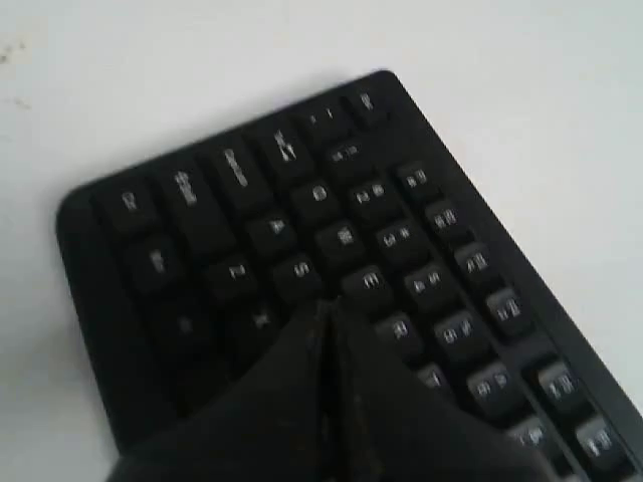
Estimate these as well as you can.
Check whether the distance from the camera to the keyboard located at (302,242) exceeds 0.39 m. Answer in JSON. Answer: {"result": false}
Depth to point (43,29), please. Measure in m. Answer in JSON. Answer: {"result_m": 0.215}
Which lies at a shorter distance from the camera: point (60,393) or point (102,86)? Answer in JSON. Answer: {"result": "point (60,393)"}
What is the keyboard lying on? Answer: A plain white surface
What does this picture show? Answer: It shows a close view of part of a black keyboard on a white surface, with a dark blurry shape in front of it at the bottom.
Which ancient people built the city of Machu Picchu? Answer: Machu Picchu was built by the Inca in the 15th century.
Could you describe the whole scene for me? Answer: A black keyboard with pale markings on its keys lies at an angle on a plain white surface. A dark, blurry shape, probably part of the gripper, reaches in from the bottom and covers some of the keys. The rest of the surface looks mostly empty, apart from a few faint marks at the upper left.
